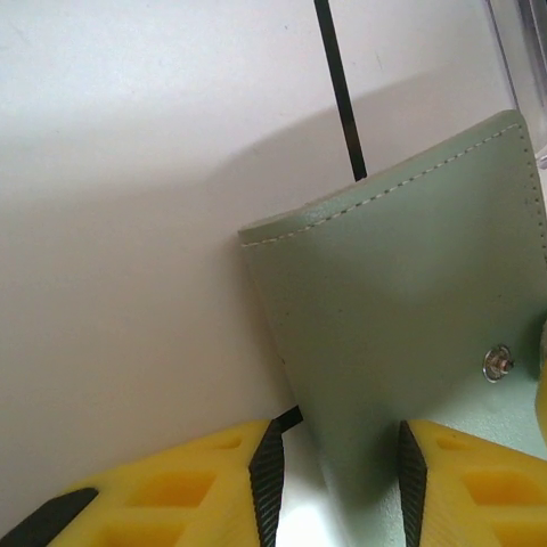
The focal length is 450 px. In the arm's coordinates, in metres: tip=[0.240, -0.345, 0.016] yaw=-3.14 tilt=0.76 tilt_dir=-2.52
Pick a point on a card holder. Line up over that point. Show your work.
Card holder: pixel (415, 318)
Spot straight below the gripper: (339, 440)
Error right in the image ~ 0.010 m
Error up in the image ~ 0.026 m
Image right, in the arm's axes = (cos(yaw), sin(yaw)) = (cos(-3.14), sin(-3.14)) = (-1.000, -0.002)
Image up, in the arm's axes = (-sin(yaw), cos(yaw)) = (0.002, -1.000)
Move = error right * image right + error up * image up = 0.010 * (-1.000, -0.002) + 0.026 * (0.002, -1.000) = (-0.010, -0.026) m
Target = tip + move = (0.240, -0.345) + (-0.010, -0.026) = (0.230, -0.371) m
Distance to move = sqrt((-0.010)**2 + (-0.026)**2) = 0.028 m
Lined up before moving (within 0.02 m)? 0.028 >= 0.02, so no
